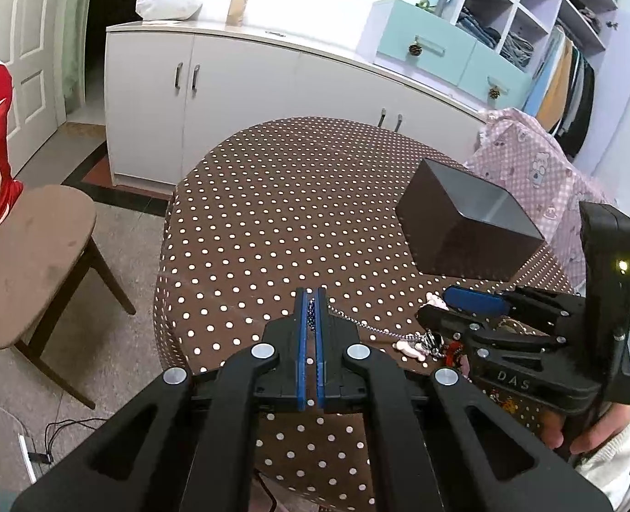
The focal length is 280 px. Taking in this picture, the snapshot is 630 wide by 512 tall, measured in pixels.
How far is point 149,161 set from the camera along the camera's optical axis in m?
1.009

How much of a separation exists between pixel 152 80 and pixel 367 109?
80.1 centimetres

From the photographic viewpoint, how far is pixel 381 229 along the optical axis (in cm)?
26.2

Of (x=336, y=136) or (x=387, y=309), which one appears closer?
(x=387, y=309)

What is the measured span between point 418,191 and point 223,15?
1374 mm

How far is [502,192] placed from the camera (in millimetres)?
271

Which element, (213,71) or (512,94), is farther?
(512,94)

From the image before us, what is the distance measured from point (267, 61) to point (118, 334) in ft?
3.273

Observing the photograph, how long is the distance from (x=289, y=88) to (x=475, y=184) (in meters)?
0.800

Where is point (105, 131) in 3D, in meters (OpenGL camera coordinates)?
(-1.374, 0.768, -1.326)

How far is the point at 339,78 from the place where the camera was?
808 millimetres

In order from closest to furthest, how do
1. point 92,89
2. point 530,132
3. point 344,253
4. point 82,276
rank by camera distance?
point 344,253
point 82,276
point 530,132
point 92,89

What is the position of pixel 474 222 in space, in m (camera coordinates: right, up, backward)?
(0.126, 0.024, -0.197)

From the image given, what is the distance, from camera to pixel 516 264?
24.6 cm

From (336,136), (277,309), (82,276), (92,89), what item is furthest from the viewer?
(92,89)

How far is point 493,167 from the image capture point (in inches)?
37.40

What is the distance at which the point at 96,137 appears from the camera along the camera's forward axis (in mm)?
1271

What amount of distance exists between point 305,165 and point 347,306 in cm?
17.5

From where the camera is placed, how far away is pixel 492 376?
116mm

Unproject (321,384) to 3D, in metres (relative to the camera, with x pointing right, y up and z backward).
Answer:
(0.002, -0.036, -0.073)

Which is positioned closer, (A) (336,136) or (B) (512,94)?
(A) (336,136)

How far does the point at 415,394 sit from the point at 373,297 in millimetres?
135

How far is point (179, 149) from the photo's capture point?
98.2 centimetres
